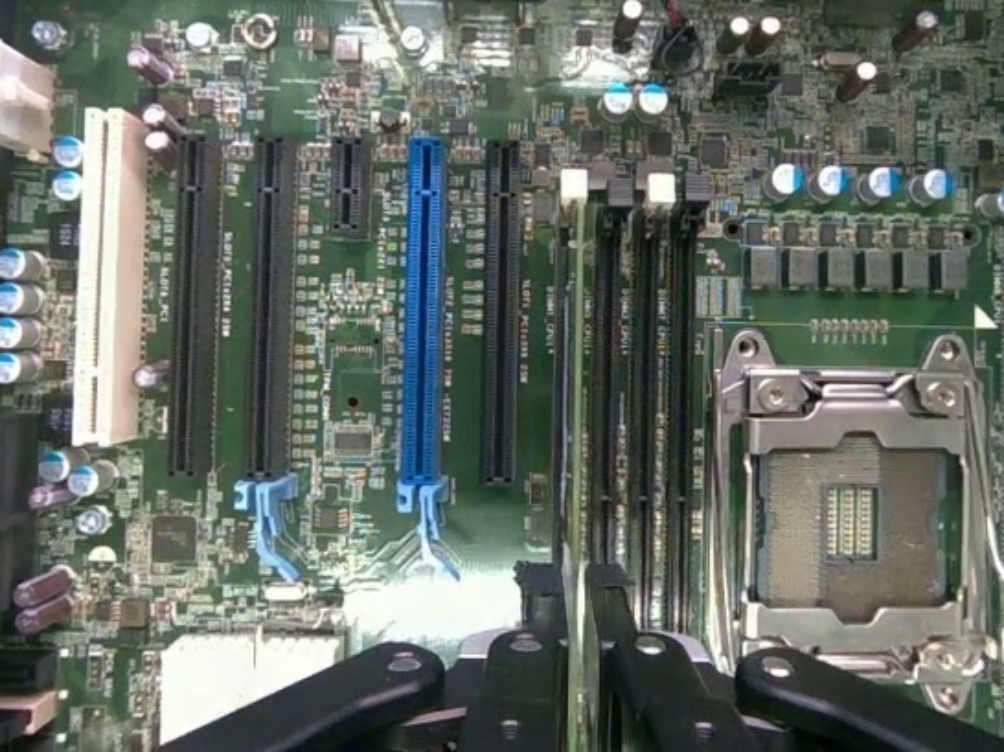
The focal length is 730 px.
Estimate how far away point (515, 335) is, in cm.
19.5
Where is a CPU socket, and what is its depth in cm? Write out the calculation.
Position in the image: (855, 559)
Edge pixels: (706, 515), (996, 526)
Span in the image = sqrt((996 - 706)^2 + (526 - 515)^2) = 290 px
True span: about 7.8 cm
Distance = focal length * true span / span in the image = 730 * 7.8 / 290 = 19.6 cm
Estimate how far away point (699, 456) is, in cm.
19.6
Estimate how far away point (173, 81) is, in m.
0.198
